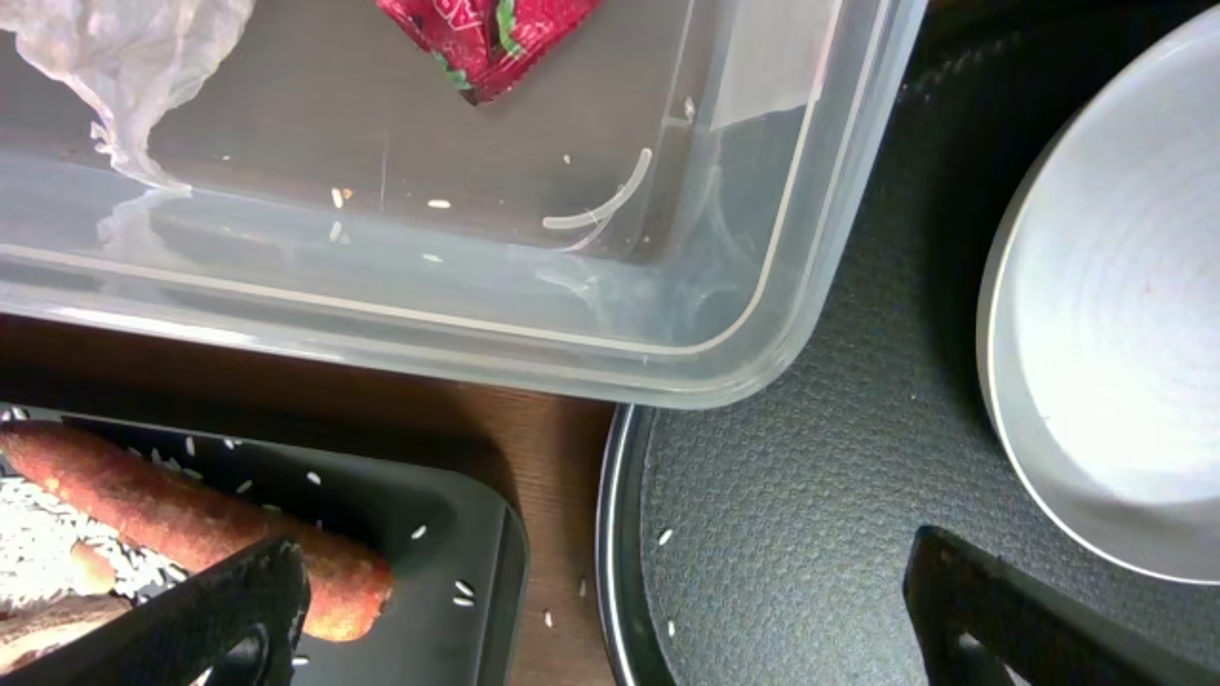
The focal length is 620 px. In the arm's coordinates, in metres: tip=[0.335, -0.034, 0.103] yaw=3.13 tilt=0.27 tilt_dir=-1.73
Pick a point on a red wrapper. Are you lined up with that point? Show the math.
Red wrapper: pixel (488, 44)
Where the gripper would land: (594, 386)
Error right in the picture ≈ -0.029 m
Error up in the picture ≈ 0.100 m
Picture right, in the arm's axes = (cos(yaw), sin(yaw)) = (cos(3.13), sin(3.13)) = (-1.000, 0.012)
Picture up, in the arm's axes = (-sin(yaw), cos(yaw)) = (-0.012, -1.000)
Move = error right · picture right + error up · picture up = -0.029 · (-1.000, 0.012) + 0.100 · (-0.012, -1.000) = (0.028, -0.100) m
Goal = tip + move = (0.335, -0.034) + (0.028, -0.100) = (0.363, -0.134) m
Length of the move = √(0.028² + (-0.100)²) = 0.104 m
Lined up (within 0.02 m)? 0.104 ≥ 0.02, so no
